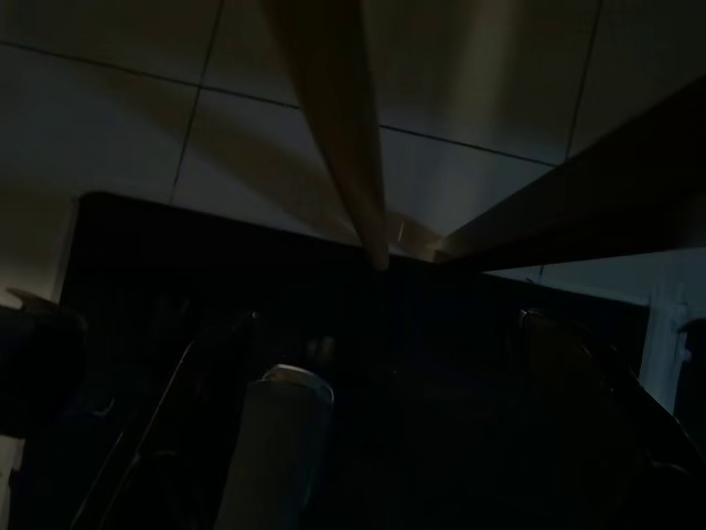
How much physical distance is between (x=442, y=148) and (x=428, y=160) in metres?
0.027

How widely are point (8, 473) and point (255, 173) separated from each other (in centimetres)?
58.5

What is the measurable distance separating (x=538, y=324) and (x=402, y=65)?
1.943 ft

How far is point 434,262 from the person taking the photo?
2.131 ft

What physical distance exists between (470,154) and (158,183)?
0.463m

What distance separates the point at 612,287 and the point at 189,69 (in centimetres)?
69.6

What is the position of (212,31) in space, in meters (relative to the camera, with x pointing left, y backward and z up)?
(0.203, -0.632, 0.326)

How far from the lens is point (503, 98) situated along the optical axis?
63.0 cm

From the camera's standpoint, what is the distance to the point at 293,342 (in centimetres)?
65.3

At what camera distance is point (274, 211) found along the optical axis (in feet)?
2.149

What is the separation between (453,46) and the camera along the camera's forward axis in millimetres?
624

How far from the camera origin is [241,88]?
0.638 meters

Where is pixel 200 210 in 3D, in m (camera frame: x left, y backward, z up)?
(0.229, -0.660, 0.073)

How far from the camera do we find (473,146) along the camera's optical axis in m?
0.640

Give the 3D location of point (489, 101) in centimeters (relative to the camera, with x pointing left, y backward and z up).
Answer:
(-19.3, -63.1, 22.5)

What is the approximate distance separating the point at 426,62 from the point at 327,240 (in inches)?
11.38

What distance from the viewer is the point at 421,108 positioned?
632mm

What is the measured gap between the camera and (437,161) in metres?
0.642
